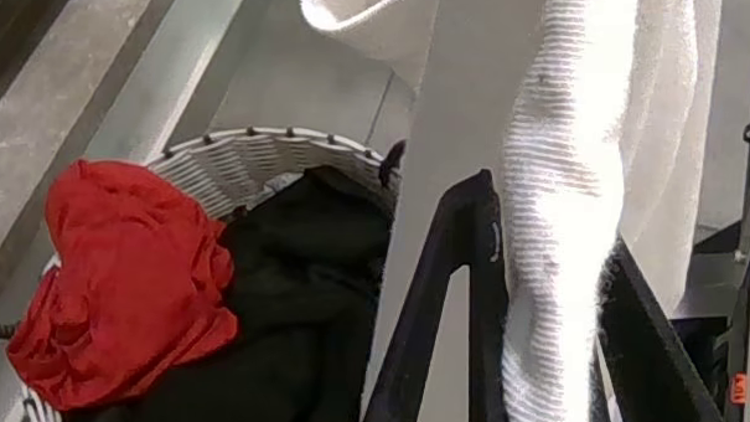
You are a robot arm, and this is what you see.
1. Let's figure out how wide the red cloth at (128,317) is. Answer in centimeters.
The red cloth at (128,317) is approximately 16.1 centimeters in width.
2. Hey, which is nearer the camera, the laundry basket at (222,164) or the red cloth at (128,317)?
Between the laundry basket at (222,164) and the red cloth at (128,317), the lens is nearest to the red cloth.
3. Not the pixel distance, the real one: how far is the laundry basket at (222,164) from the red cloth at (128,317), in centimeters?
A string stretched from the laundry basket at (222,164) to the red cloth at (128,317) would measure 17.5 centimeters.
